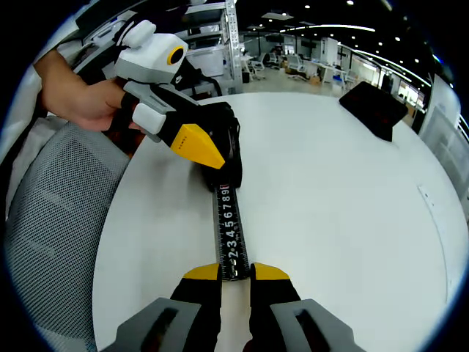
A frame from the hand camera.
width check, the tape measure vs 0.009 meters: is it wider
Reply YES or NO. YES.
